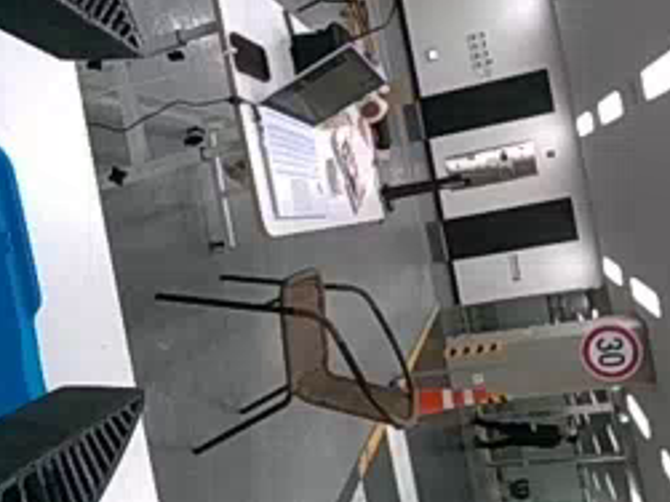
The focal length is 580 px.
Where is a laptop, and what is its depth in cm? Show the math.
Position in the image: (329, 89)
Endpoints: (288, 115), (368, 61)
Apparent span = √((368 - 288)² + (115 - 61)²) = 97 px
True span ≈ 22.0 cm
Depth = focal length · true span / apparent span = 580 · 22.0 / 97 = 131.5 cm
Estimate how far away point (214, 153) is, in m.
1.29
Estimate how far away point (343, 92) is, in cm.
137.9
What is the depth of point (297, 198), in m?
1.32
